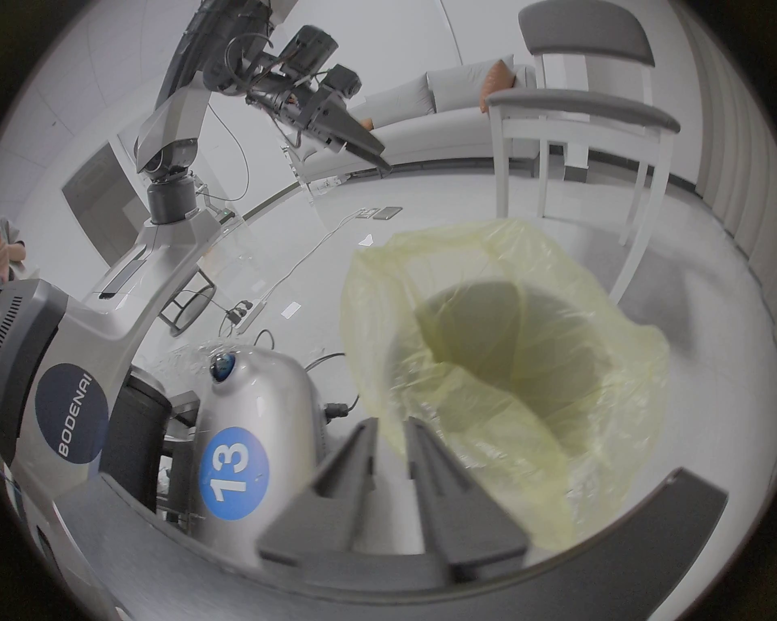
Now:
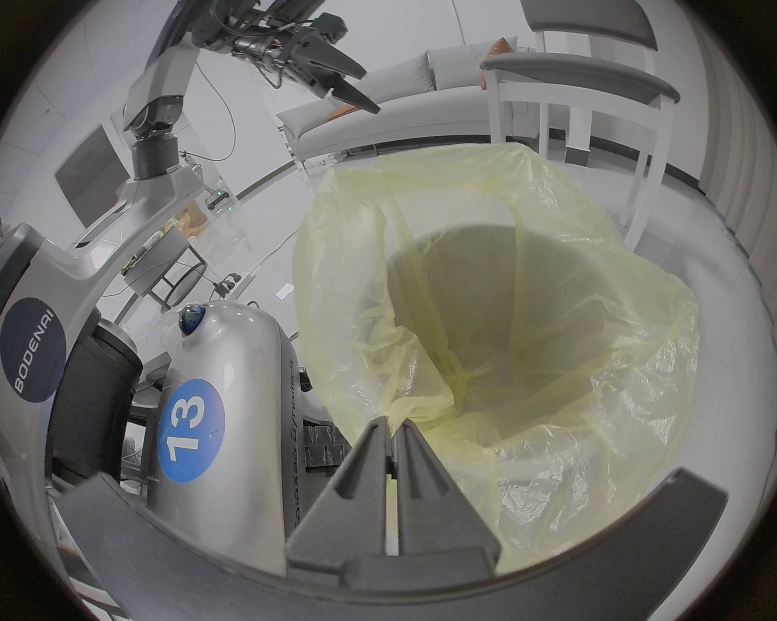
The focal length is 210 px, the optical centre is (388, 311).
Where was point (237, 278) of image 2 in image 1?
[249, 305]
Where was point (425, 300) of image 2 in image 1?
[439, 352]
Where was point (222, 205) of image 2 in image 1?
[228, 225]
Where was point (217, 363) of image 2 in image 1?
[255, 412]
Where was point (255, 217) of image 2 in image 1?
[263, 240]
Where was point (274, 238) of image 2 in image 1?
[284, 264]
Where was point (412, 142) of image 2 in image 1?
[415, 165]
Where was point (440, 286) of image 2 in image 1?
[452, 340]
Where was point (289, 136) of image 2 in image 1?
[293, 158]
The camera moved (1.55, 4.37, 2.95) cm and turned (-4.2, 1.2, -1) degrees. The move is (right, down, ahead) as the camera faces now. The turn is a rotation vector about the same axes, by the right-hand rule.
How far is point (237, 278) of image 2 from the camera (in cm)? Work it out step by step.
In image 1: (249, 305)
Lens distortion: too large to triangulate
Estimated depth ≈ 76.5 cm
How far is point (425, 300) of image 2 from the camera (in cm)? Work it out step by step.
In image 1: (439, 352)
Lens distortion: small
Without the rotation = (439, 352) rotated by (4.2, -1.2, 1) degrees = (433, 337)
Shift in y = 337 − 300 = 37 px
Pixels from centre = 337 − 311 = 26 px
Depth = (focal length × move down − pixels from centre × move ahead) / shift = (210 × 4.37 − 26 × 2.95) / 37 = (917.7 − 76.7) / 37 = 841 / 37 = 22.7 cm
